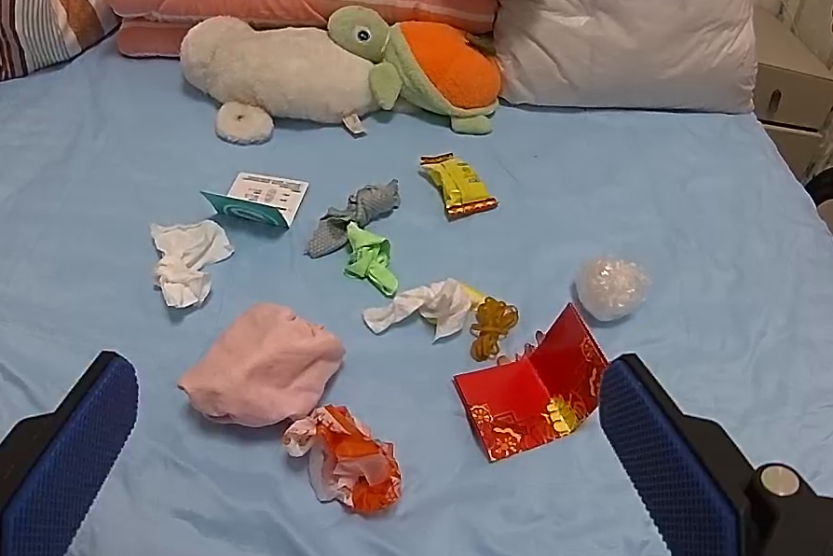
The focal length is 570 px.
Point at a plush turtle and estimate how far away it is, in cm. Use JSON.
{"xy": [428, 65], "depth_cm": 74.8}
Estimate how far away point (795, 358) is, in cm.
50.8
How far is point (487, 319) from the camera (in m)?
0.54
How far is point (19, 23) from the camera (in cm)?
79.0
